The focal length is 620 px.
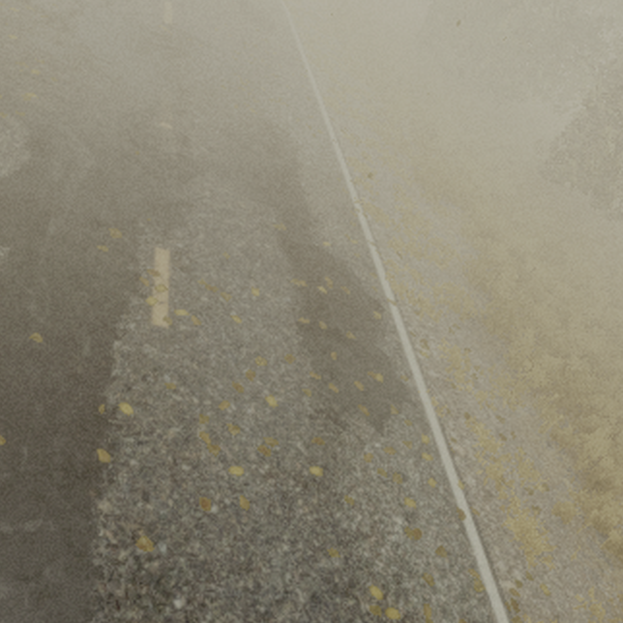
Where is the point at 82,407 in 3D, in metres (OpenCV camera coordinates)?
(-2.11, 0.93, 5.85)

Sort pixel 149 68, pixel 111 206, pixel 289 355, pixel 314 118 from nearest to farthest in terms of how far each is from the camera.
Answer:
pixel 289 355 → pixel 111 206 → pixel 149 68 → pixel 314 118

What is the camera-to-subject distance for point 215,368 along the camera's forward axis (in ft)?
22.9

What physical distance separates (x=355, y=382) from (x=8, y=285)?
399 cm

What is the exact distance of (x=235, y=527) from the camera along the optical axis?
17.9 feet

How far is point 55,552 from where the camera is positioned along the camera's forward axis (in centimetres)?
467

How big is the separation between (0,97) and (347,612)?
27.7ft

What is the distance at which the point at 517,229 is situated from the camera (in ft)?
51.2

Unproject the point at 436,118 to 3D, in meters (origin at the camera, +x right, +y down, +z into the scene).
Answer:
(3.85, -5.63, 19.63)

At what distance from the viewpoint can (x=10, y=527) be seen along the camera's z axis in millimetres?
4704

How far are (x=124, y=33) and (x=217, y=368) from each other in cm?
898

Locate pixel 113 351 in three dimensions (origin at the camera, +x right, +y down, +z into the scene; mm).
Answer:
(-2018, 457, 6565)

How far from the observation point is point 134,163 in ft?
31.7

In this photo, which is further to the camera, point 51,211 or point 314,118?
point 314,118

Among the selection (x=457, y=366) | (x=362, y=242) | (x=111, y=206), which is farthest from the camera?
(x=362, y=242)

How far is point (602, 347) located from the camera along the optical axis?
39.0ft

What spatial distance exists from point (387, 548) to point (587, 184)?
579 inches

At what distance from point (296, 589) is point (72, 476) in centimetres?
215

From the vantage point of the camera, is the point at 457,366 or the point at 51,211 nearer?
the point at 51,211

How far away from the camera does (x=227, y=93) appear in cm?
1332

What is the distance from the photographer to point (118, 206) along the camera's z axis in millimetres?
8661

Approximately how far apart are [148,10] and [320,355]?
1036 centimetres

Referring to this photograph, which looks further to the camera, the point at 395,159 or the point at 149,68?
the point at 395,159
